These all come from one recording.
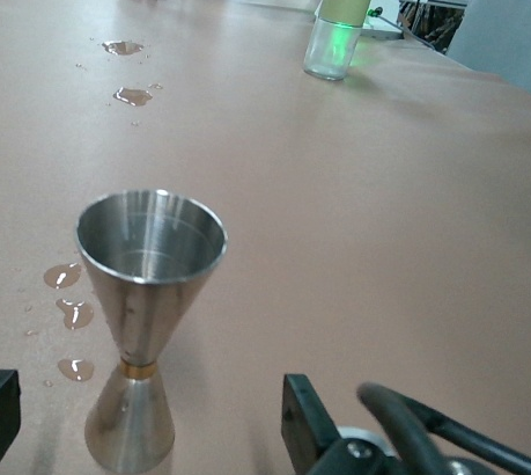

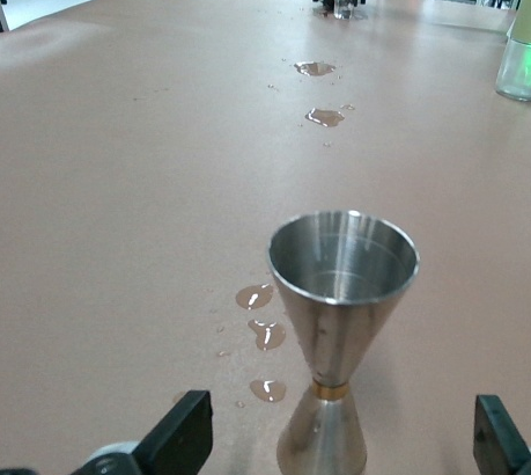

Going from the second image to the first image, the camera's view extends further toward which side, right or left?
right
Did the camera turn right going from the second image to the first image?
yes
